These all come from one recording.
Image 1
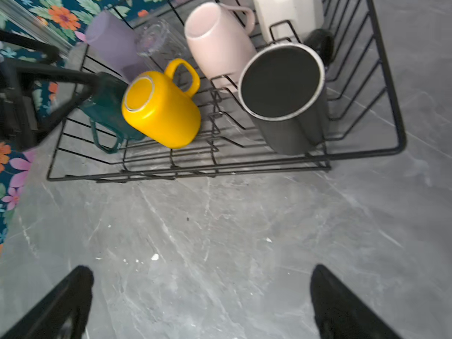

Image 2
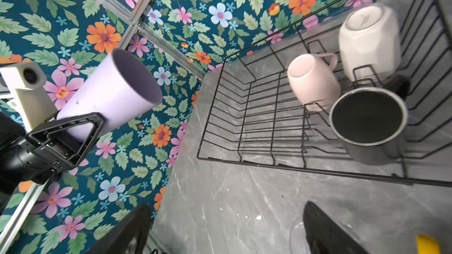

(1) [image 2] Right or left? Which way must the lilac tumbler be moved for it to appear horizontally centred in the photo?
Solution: right
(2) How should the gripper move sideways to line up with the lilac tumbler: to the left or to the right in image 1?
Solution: left
